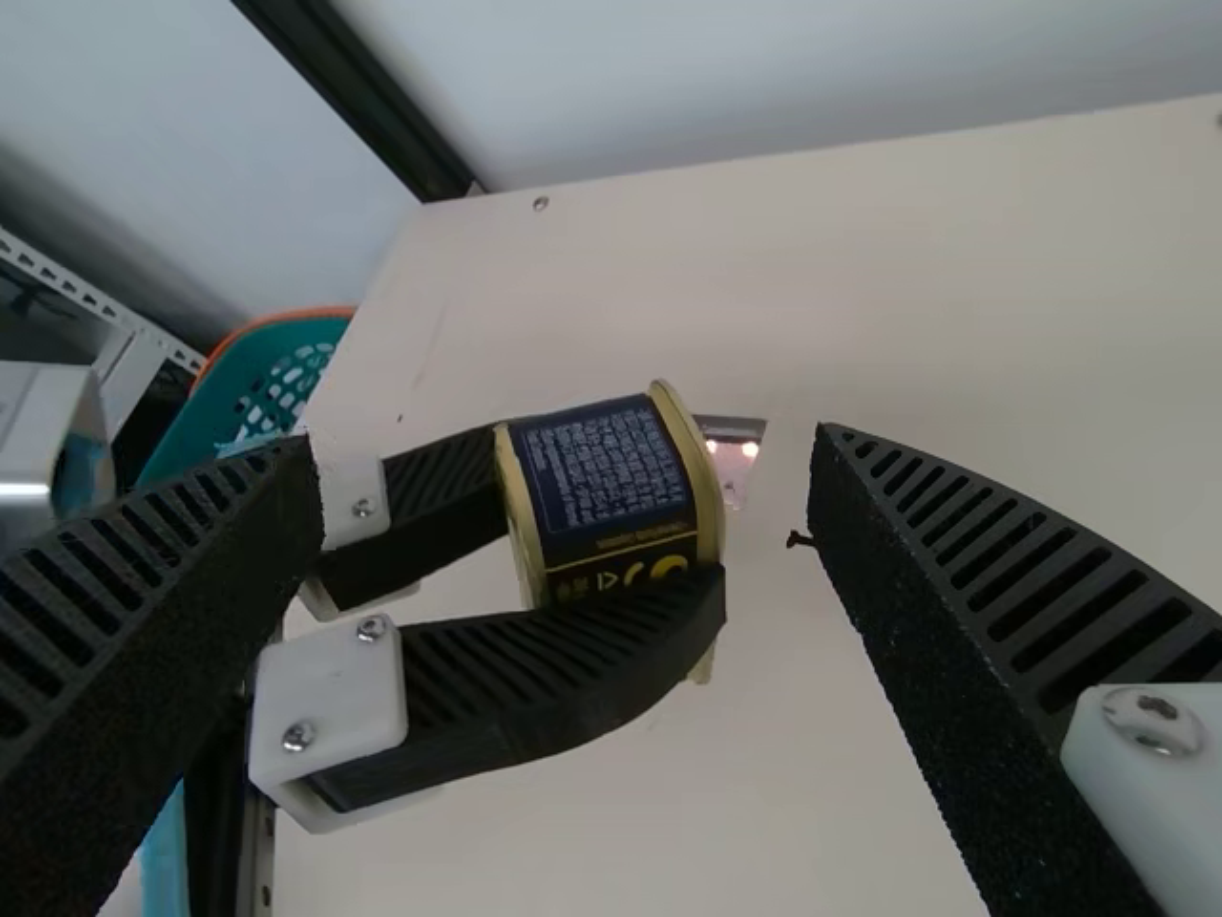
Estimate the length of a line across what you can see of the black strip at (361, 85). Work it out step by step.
Physical size ≈ 5.2 cm
Edges: (336, 110), (382, 67)
Size in the image = √((382 − 336)² + (110 − 67)²) = 63 px
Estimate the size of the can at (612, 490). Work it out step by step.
Physical size ≈ 5.0 cm
Edges: (509, 517), (711, 466)
Size in the image = √((711 − 509)² + (517 − 466)²) = 208 px
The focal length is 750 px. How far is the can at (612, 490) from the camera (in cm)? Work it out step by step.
Depth = focal length × physical size ÷ size in the image = 750 × 5.0 ÷ 208 = 18.0 cm
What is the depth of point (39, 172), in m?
1.064
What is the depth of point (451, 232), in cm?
64.9
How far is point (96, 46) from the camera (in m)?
0.732
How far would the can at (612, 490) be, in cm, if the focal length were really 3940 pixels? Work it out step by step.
Depth = focal length × physical size ÷ size in the image = 3940 × 5.0 ÷ 208 = 94.7 cm
